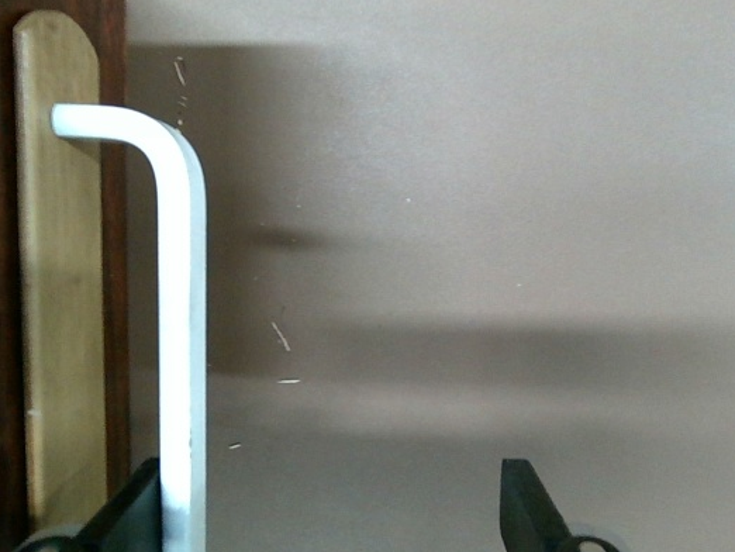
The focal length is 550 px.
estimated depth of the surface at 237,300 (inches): 11.2
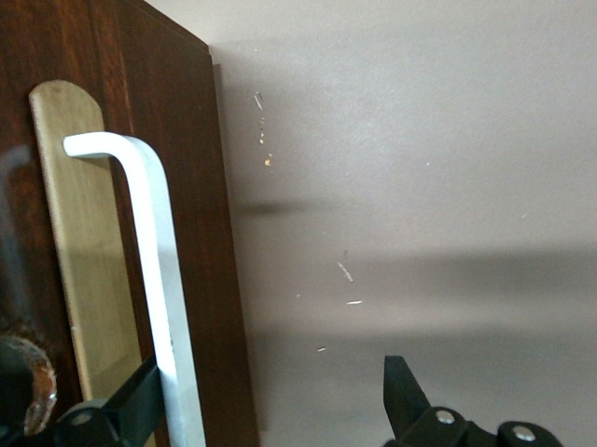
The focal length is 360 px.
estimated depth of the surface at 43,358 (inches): 4.8
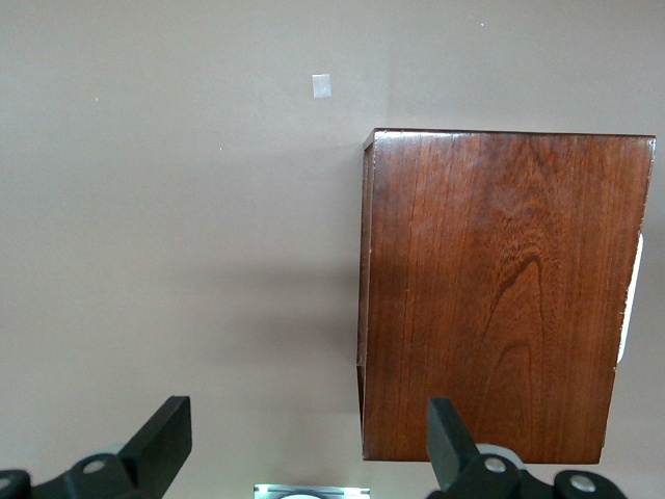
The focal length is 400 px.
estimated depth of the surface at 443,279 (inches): 15.4
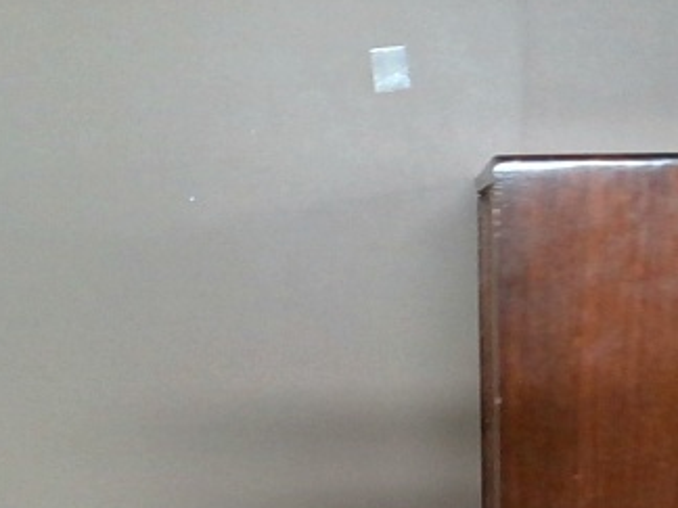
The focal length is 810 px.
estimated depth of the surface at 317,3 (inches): 23.0
